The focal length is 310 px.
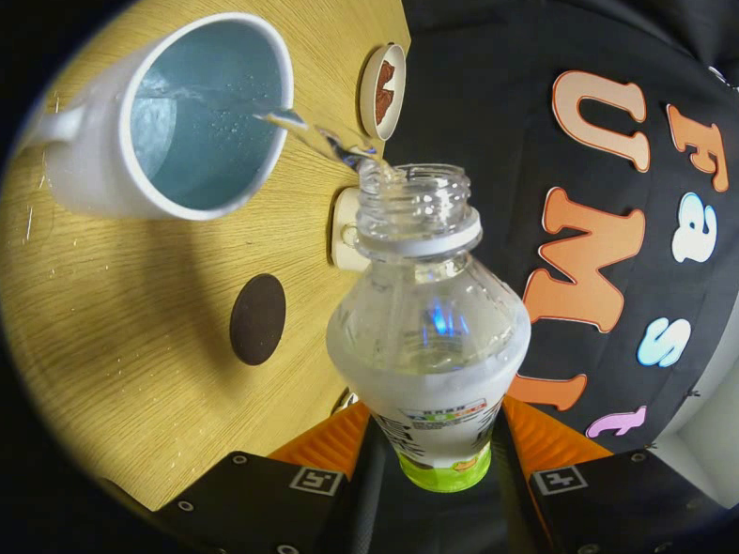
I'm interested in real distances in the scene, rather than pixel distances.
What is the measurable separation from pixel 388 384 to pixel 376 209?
52 mm

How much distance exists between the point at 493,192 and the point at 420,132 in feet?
0.76

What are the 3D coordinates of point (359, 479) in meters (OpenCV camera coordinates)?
(-0.009, 0.077, 0.083)

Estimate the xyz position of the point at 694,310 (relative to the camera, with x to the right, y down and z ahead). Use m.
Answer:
(0.980, 0.137, 0.543)

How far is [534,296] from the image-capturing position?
0.63 metres

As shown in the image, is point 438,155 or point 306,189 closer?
point 306,189

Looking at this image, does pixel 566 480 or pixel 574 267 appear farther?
pixel 574 267

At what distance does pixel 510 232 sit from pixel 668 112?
2.397 feet

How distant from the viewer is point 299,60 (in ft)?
0.83

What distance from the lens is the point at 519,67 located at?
53.1 cm

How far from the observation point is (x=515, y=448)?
0.09 m

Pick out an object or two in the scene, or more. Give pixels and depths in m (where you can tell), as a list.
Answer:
- dark coaster (257,319): 0.331 m
- bottle (428,313): 0.079 m
- tabletop (114,341)
- cup (156,120)

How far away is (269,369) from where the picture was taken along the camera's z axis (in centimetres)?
36.4

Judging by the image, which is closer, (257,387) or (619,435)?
(257,387)

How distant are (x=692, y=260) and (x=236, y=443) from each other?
1.15 meters

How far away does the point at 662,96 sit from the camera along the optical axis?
0.43m

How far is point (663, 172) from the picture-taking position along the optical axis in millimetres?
496

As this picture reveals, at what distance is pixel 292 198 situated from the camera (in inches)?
13.92
